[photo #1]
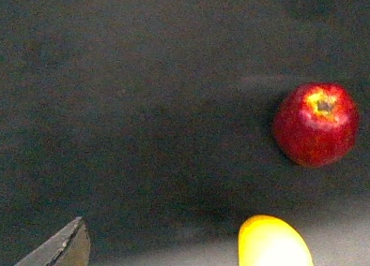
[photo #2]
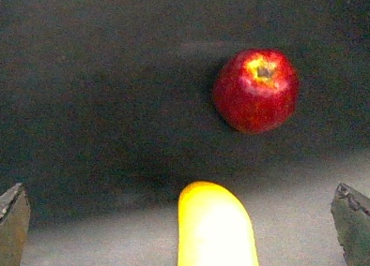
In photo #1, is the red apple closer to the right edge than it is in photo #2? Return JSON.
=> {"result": "yes"}
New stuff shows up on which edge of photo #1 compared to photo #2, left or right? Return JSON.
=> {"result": "left"}
